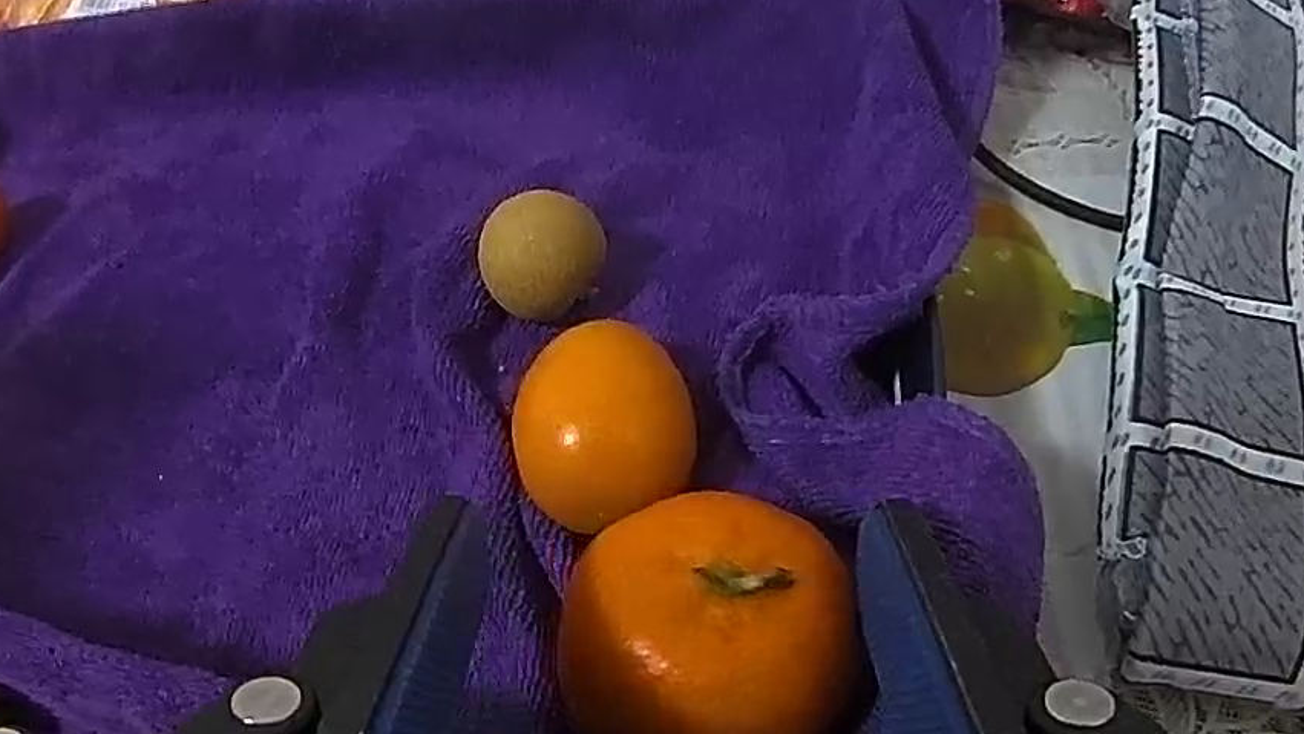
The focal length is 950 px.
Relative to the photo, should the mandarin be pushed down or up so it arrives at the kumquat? up
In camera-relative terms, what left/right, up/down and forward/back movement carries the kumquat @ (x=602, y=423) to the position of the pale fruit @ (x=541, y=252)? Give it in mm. left 15 mm / up 28 mm / forward 41 mm
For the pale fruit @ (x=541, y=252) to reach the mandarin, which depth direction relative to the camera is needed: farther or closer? closer
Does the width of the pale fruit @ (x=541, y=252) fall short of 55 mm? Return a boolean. true
